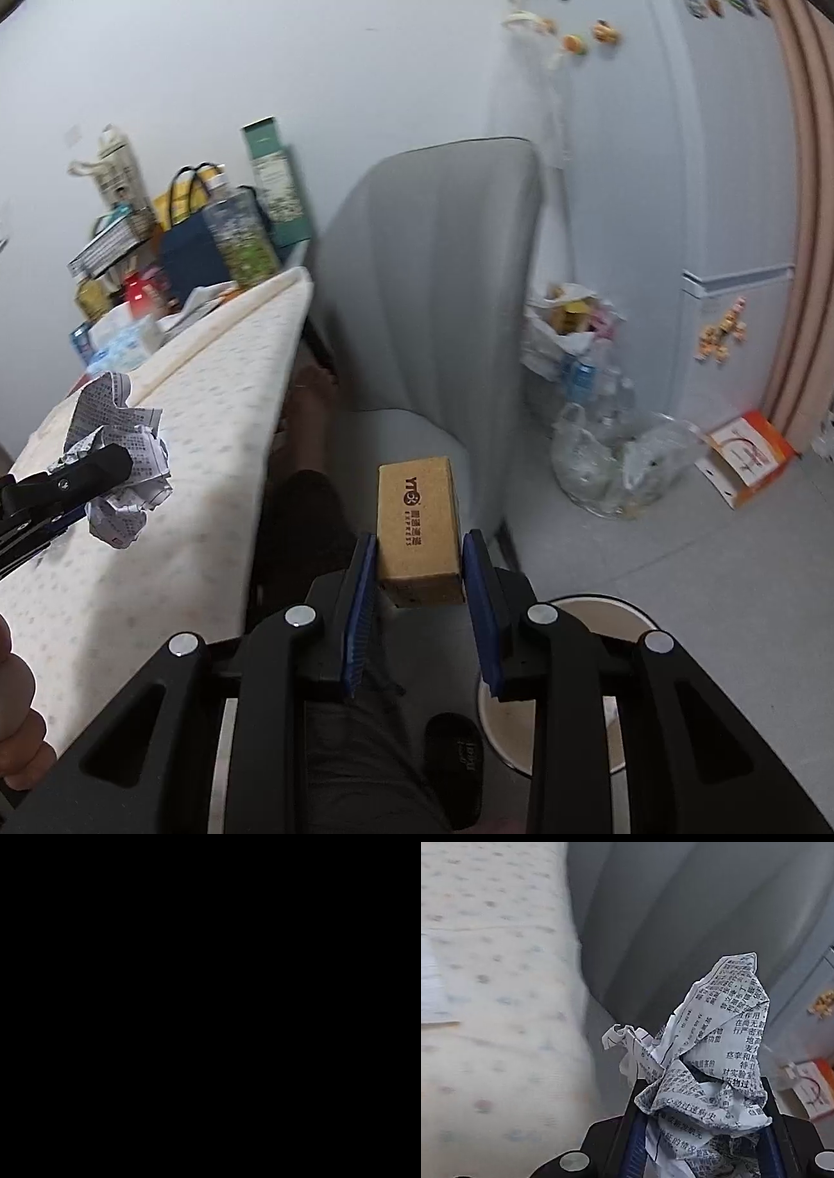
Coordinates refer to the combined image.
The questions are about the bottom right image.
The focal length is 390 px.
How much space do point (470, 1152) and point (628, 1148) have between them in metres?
0.111

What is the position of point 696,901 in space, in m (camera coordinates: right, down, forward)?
(0.095, -0.155, 0.527)

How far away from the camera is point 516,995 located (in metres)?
0.235

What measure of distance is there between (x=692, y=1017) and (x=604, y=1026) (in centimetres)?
55.1

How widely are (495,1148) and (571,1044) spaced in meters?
0.082

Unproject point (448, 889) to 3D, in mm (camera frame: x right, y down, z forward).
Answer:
(-151, -94, 282)

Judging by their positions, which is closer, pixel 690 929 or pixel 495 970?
pixel 495 970

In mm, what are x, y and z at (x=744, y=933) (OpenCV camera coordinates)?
(141, -94, 450)

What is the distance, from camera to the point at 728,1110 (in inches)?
3.69

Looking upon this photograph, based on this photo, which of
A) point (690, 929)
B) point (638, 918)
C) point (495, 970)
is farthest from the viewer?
point (638, 918)

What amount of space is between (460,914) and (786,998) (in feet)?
3.113

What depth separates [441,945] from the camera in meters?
0.240

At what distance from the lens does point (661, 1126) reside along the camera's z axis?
0.346 ft

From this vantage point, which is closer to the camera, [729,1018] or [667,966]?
[729,1018]

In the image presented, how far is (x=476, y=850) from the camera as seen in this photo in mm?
335

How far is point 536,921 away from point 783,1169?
264 mm

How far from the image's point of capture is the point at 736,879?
482 mm

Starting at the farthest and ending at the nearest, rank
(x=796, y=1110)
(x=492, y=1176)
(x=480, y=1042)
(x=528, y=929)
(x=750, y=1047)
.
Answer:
(x=796, y=1110)
(x=528, y=929)
(x=480, y=1042)
(x=492, y=1176)
(x=750, y=1047)

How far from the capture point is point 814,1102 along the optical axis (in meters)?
1.142

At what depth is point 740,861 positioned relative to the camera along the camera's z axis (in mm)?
479

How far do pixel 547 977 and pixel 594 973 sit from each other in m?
0.430

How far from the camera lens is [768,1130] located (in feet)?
0.289

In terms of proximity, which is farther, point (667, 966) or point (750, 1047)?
point (667, 966)
